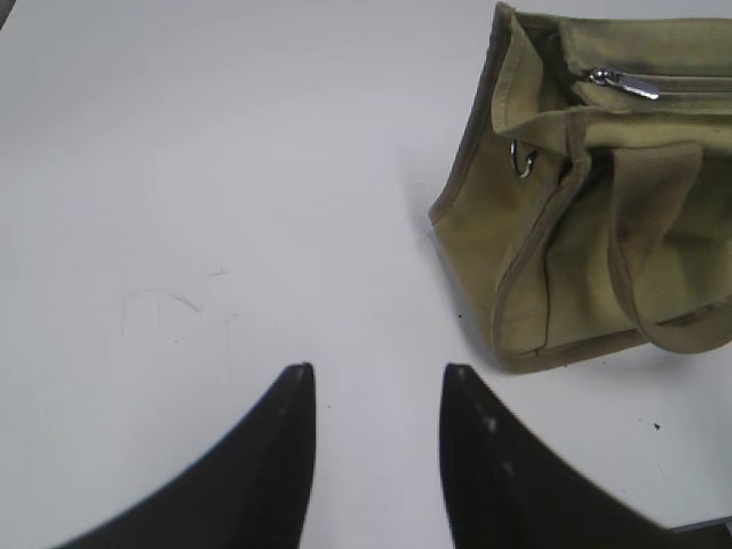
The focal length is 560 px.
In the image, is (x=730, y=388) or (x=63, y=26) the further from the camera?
(x=63, y=26)

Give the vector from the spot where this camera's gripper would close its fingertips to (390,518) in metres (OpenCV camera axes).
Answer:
(0.012, 0.118, 0.211)

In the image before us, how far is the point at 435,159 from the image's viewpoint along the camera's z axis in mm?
550

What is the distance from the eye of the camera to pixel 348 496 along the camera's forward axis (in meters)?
0.338

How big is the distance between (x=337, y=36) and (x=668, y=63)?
0.473 meters

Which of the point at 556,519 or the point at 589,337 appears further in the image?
the point at 589,337

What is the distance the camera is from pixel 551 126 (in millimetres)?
282

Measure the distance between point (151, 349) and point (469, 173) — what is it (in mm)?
257

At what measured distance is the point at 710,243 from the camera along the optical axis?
36.6 cm

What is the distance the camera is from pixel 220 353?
1.321 ft

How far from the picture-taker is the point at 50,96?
61.1 centimetres

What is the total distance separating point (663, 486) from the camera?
0.345 m

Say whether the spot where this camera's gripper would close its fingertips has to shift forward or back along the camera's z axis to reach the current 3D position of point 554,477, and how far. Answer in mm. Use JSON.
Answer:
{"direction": "back", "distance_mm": 42}

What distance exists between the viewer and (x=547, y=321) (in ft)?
1.230

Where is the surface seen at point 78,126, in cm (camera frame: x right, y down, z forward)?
(-29.3, -13.2, 57.8)

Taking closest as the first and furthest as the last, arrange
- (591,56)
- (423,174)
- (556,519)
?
(556,519) < (591,56) < (423,174)

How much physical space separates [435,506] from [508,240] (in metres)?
0.181

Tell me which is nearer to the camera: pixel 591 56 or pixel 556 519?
pixel 556 519

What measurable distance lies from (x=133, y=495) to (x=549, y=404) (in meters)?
0.269

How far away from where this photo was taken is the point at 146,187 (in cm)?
51.8

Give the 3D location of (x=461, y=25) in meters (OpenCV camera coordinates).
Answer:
(0.123, -0.296, 0.727)

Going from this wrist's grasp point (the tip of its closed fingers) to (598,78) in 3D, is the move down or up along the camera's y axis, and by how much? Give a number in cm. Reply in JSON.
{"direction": "up", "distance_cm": 13.0}

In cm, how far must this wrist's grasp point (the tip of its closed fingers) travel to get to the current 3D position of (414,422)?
26.3

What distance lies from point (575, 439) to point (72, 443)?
0.320 metres

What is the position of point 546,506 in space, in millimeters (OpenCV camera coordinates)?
(22, 31, 70)

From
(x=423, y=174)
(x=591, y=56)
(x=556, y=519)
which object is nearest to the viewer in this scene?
(x=556, y=519)

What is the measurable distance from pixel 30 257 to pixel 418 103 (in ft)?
1.308
